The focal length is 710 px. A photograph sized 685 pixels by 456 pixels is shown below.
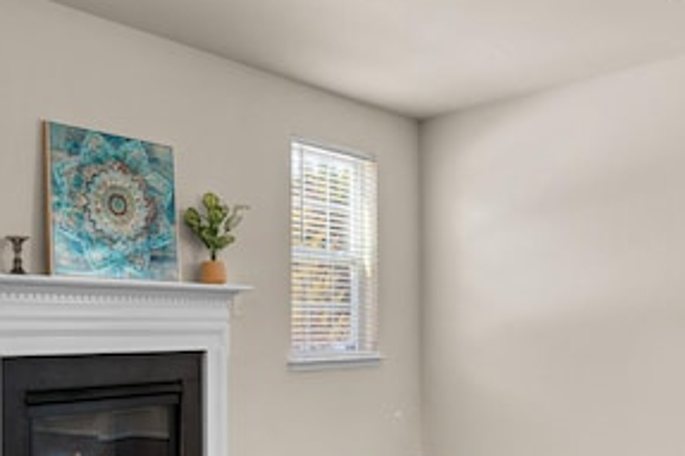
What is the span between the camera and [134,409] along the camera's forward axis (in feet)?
11.2

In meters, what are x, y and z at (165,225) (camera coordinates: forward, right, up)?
(3.62, -0.93, 0.01)

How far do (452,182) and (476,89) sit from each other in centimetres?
73

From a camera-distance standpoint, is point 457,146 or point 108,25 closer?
point 108,25

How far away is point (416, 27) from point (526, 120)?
149 centimetres

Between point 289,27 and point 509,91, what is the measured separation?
72.6 inches

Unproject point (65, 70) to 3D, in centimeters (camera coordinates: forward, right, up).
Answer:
(331, -134, 76)

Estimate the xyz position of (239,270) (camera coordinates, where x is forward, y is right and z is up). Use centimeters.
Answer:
(409, -61, -26)

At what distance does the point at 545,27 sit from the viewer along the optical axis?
3979 millimetres

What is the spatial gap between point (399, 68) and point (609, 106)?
1.33 meters

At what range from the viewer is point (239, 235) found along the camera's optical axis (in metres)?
4.11

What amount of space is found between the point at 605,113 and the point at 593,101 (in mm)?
110

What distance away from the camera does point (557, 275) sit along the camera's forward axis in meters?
4.85

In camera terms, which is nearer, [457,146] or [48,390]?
[48,390]

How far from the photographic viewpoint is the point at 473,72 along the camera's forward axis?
15.2 ft

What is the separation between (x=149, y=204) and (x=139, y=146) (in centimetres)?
30

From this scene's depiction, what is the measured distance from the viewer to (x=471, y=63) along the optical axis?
4446mm

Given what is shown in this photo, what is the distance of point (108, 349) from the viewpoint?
10.7 feet

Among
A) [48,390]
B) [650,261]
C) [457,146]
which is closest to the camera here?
[48,390]

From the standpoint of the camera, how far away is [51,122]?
3.21 meters

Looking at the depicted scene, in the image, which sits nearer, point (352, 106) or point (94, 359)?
point (94, 359)

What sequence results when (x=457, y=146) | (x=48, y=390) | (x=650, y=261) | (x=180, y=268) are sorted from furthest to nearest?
(x=457, y=146)
(x=650, y=261)
(x=180, y=268)
(x=48, y=390)

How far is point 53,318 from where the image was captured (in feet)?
10.0
